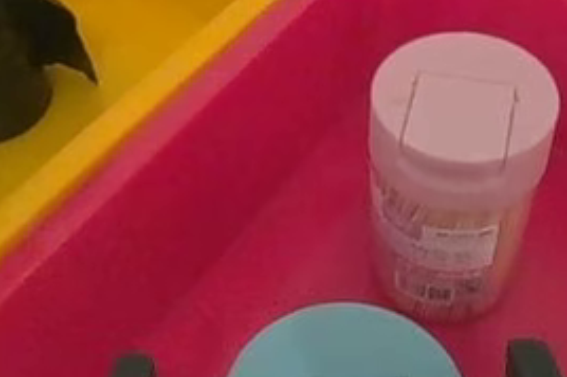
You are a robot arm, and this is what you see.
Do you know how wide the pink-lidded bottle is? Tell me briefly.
To grasp the pink-lidded bottle, the gripper must open about 45 mm.
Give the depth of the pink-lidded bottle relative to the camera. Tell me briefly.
The distance from the camera to the pink-lidded bottle is 216 mm.
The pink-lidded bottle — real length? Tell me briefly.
Measured along its longest side, the pink-lidded bottle is about 89 mm.
